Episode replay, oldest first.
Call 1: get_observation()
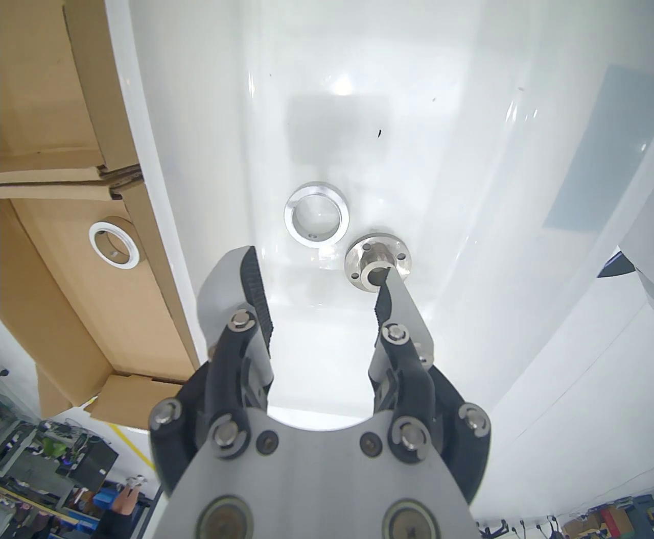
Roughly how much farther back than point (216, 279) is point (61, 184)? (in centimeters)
The front-to-back separation from point (216, 279) back to point (61, 184) is 2.9 cm.
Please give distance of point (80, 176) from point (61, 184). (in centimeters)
The actual distance between point (80, 176) and point (61, 184) is close to 2.2 cm.
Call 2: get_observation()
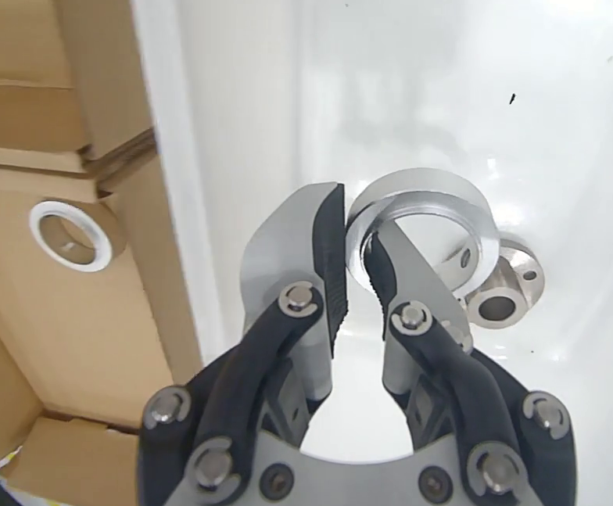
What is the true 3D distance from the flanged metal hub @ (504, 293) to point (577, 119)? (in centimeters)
The 3D distance between the flanged metal hub @ (504, 293) and point (577, 119) comes to 8.7 cm.
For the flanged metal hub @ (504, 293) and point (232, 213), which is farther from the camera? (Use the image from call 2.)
Between the flanged metal hub @ (504, 293) and point (232, 213), the more distant from the lens is point (232, 213).
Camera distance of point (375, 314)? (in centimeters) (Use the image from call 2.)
From the lens, point (375, 314) is about 23.2 cm away.
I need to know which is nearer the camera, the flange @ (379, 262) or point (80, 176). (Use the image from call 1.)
Of the flange @ (379, 262) and point (80, 176), the shallower in depth is point (80, 176).
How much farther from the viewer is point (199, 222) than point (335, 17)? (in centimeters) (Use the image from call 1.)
How much farther point (199, 222) is than point (335, 17) from the camera: 8.0 cm.
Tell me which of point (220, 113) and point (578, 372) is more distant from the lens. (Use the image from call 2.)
As for point (220, 113) and point (578, 372), the farther away is point (578, 372).
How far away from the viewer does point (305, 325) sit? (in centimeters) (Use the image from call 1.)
The range from the camera to point (305, 325) is 26.5 cm.
